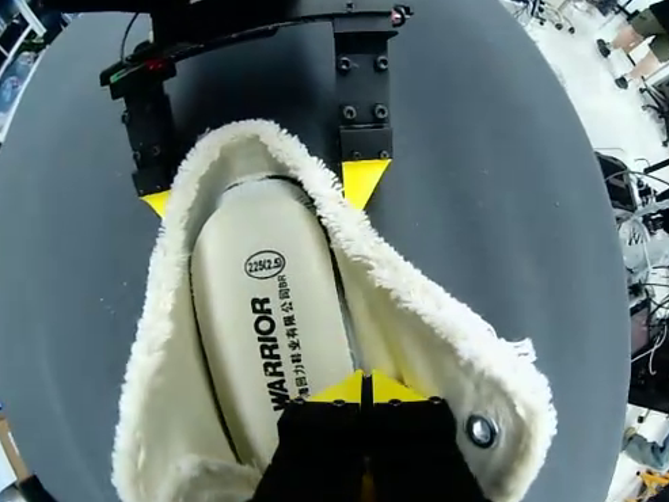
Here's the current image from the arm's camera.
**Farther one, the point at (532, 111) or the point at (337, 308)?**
point at (532, 111)

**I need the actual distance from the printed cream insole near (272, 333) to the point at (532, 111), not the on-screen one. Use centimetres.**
23

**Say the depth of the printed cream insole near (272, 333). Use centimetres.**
11

